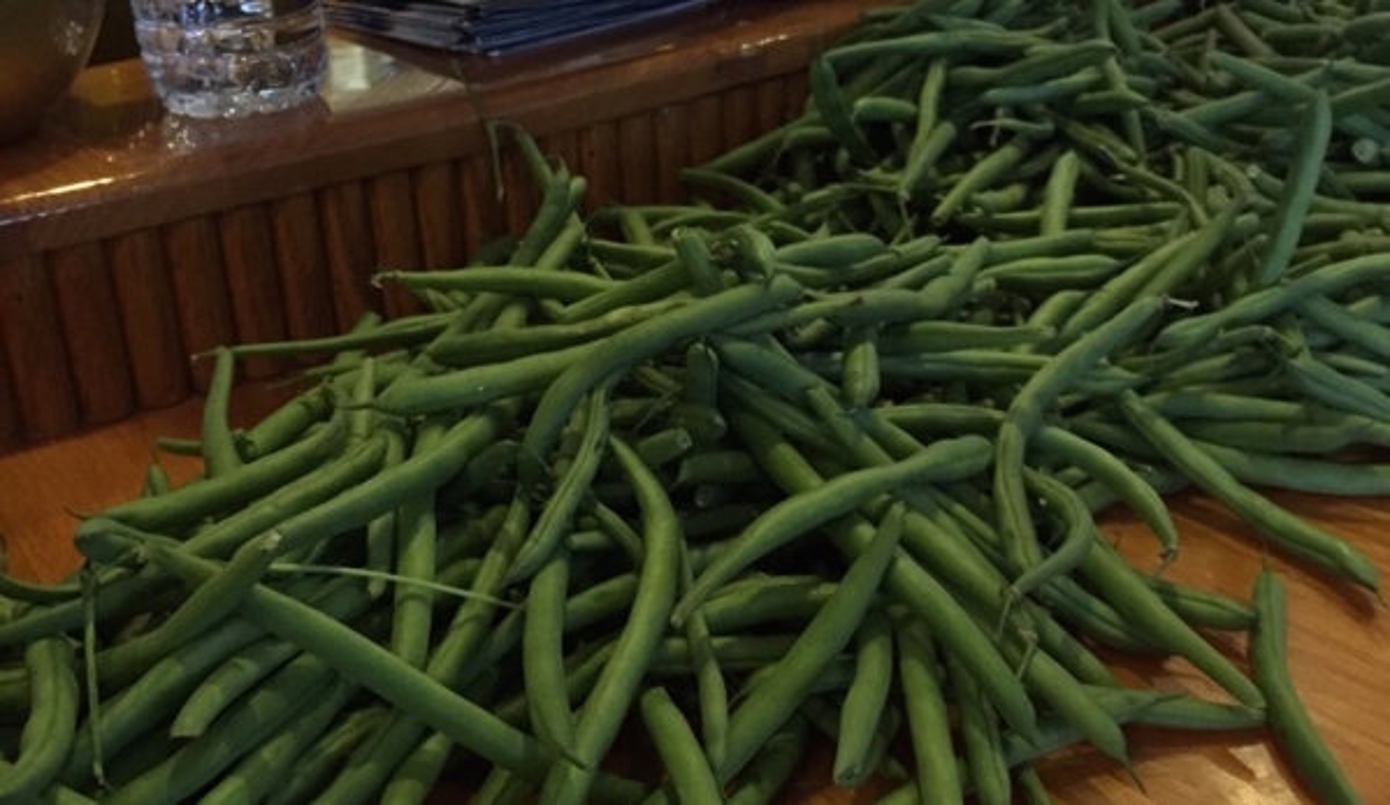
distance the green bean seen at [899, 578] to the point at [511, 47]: 35.7 cm.
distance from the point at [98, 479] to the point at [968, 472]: 30.9 cm.
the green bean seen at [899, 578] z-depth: 62.7 cm.
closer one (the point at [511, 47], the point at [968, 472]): The point at [968, 472].
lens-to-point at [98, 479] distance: 76.8 cm.
